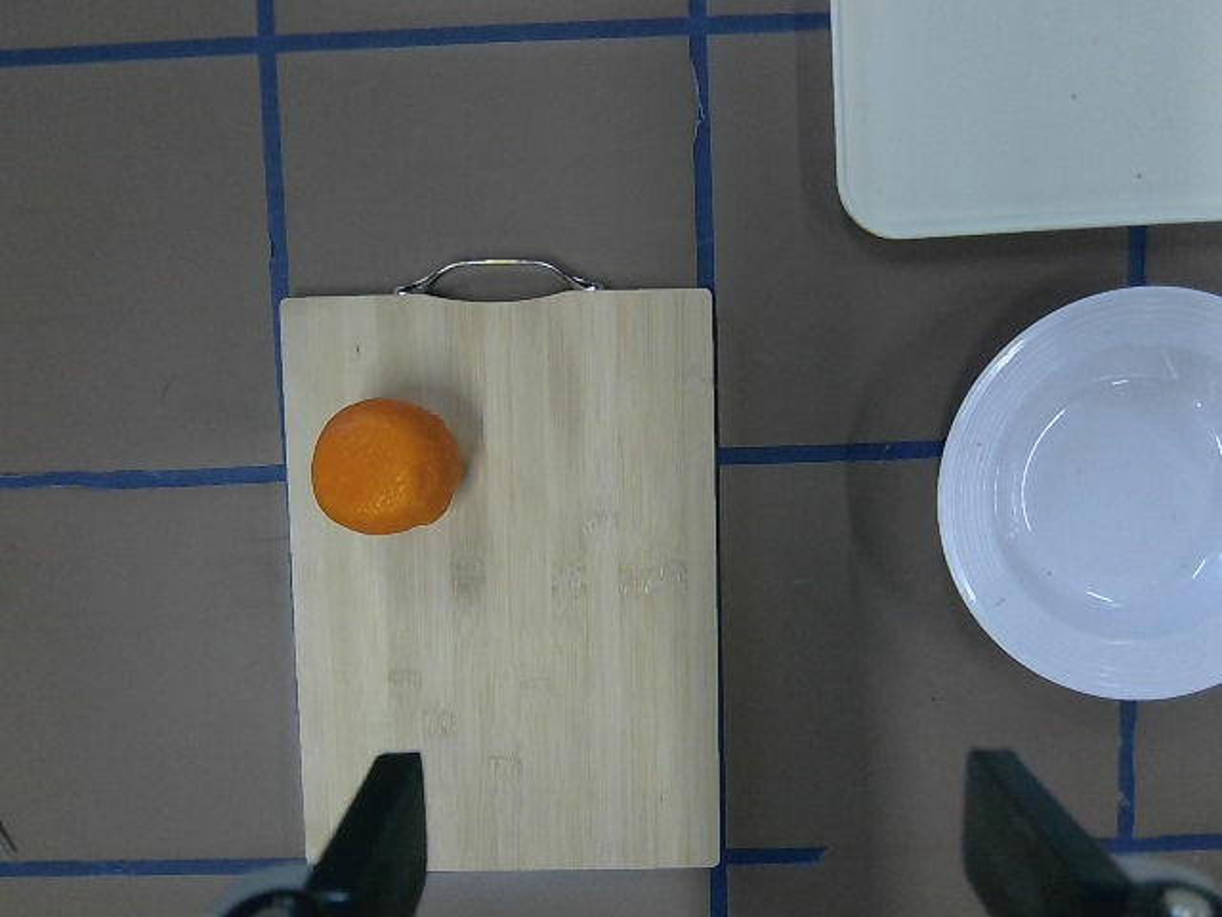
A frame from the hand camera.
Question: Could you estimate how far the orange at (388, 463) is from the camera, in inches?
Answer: 17.4 in or so.

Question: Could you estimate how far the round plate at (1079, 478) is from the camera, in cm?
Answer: The camera is 50.3 cm from the round plate at (1079, 478).

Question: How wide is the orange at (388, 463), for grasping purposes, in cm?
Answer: Probably around 7.6 cm.

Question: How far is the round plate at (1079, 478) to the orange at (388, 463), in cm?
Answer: Somewhere around 38.3 cm.

